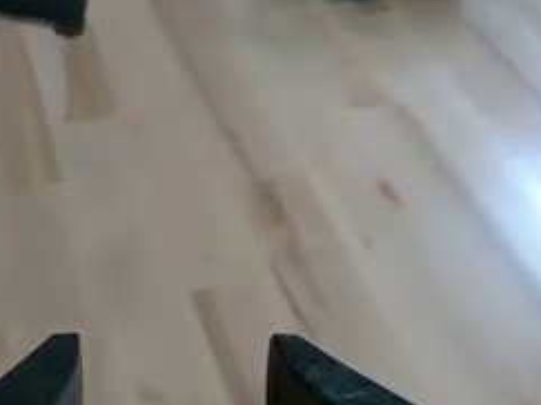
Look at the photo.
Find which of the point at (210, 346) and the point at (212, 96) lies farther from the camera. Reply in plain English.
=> Farther: the point at (212, 96)
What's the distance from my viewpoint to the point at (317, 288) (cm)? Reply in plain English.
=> Depth: 35.7 centimetres.
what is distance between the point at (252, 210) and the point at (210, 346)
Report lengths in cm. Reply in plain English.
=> Roughly 8.9 centimetres.
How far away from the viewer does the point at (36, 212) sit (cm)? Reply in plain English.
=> 35.0 centimetres or so.
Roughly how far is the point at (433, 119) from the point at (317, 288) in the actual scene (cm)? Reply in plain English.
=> I get 16.4 centimetres.
